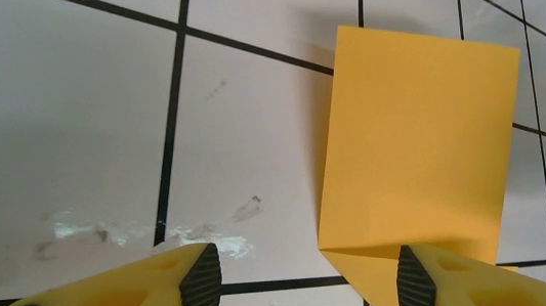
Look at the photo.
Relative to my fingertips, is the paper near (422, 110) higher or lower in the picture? The paper near (422, 110) is higher in the picture.
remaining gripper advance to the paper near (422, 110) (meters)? The approach depth from the fingertips to the paper near (422, 110) is about 0.101 m.
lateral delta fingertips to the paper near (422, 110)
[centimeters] In the left-right direction, the paper near (422, 110) is displaced from the claw by 5.3 cm right.
